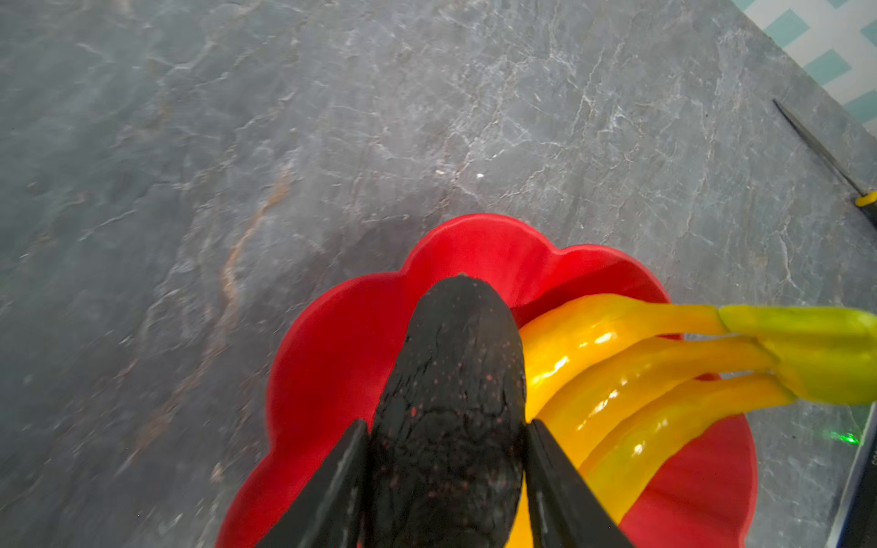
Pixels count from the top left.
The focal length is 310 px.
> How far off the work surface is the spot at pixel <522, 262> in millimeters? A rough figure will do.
It's 38mm up.
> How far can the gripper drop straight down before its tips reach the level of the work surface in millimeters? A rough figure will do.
I'd estimate 98mm.
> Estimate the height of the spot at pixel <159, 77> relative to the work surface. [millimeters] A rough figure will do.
Its height is 0mm.
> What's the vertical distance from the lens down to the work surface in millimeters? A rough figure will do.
It's 199mm up.
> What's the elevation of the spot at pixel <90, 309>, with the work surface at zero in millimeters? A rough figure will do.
Its height is 0mm.
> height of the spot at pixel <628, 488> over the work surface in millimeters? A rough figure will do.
Its height is 44mm.
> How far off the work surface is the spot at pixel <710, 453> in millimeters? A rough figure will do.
Its height is 42mm.
